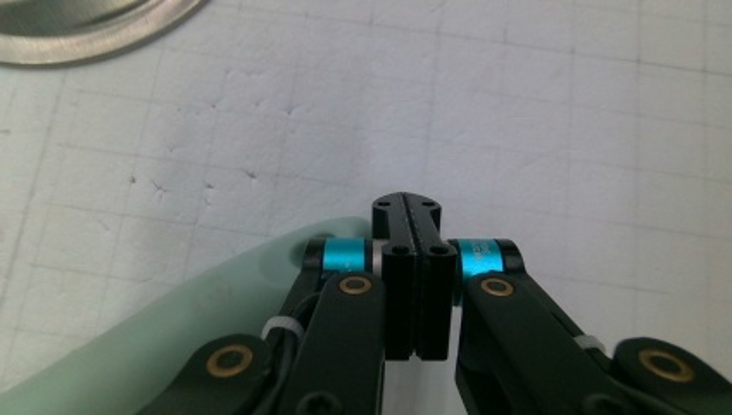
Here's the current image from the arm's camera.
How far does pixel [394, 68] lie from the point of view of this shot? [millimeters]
It's 130 mm away.

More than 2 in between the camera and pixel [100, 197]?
yes

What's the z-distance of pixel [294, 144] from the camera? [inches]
About 4.9 in.

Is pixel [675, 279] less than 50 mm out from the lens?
no

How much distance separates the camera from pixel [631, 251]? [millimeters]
Around 120 mm.

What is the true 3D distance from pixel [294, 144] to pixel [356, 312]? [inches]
3.0 in

